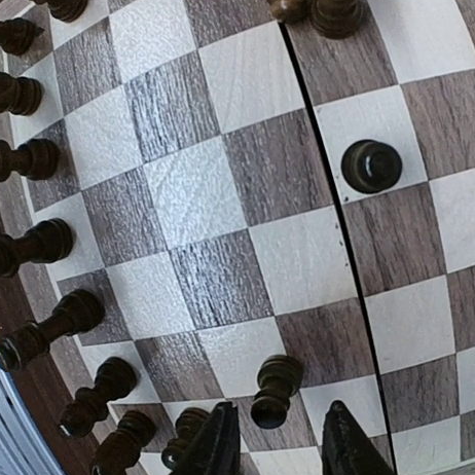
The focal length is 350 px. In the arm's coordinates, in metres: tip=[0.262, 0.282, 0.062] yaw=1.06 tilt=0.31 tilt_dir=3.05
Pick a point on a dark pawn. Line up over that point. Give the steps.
Dark pawn: at (282, 371)
Where the gripper would land: (280, 414)
Offset right in the image ≈ -0.001 m
Offset up in the image ≈ 0.006 m
Image right, in the arm's axes = (cos(yaw), sin(yaw)) = (cos(1.06), sin(1.06)) = (0.489, 0.872)
Image up, in the arm's axes = (-sin(yaw), cos(yaw)) = (-0.872, 0.489)
Move = offset right × image right + offset up × image up = -0.001 × (0.489, 0.872) + 0.006 × (-0.872, 0.489) = (-0.006, 0.002) m
Target = tip + move = (0.262, 0.282) + (-0.006, 0.002) = (0.256, 0.284) m
Length of the move = √((-0.006)² + 0.002²) = 0.006 m
Already lined up (within 0.02 m)? 0.006 < 0.02, so yes
